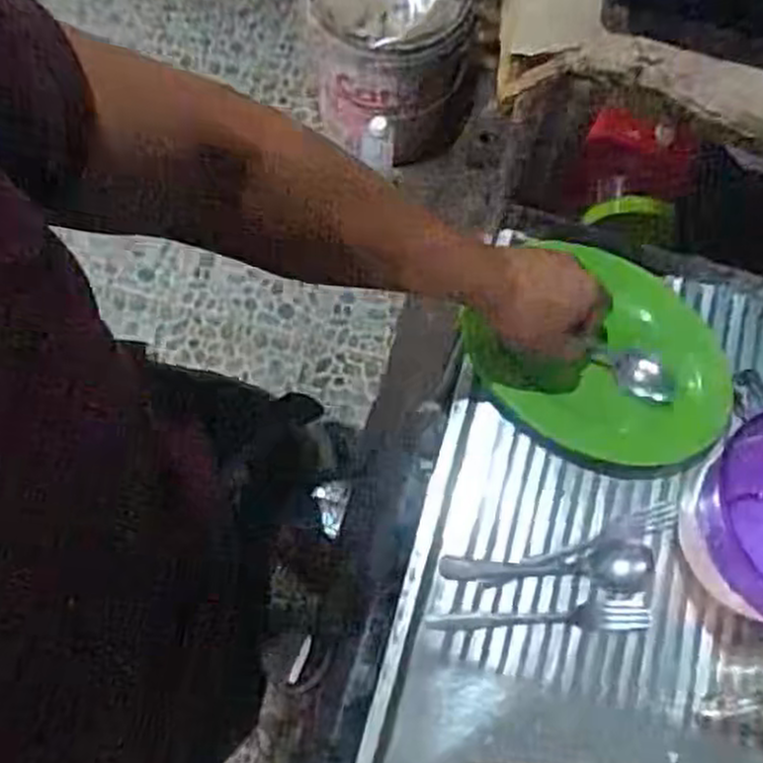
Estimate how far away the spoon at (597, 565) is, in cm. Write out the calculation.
Edge pixels: (438, 567), (653, 567)
True size across the line of sight ≈ 17.3 cm
Size in pixels = 653 - 438 = 215 px
Focal length ≈ 780 px
Depth = focal length · true size / size in pixels = 780 · 17.3 / 215 = 62.8 cm
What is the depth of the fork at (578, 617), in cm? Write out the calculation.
Edge pixels: (425, 618), (651, 617)
True size across the line of sight ≈ 18.1 cm
Size in pixels = √((651 - 425)² + (618 - 617)²) = 226 px
Depth = focal length · true size / size in pixels = 780 · 18.1 / 226 = 62.5 cm
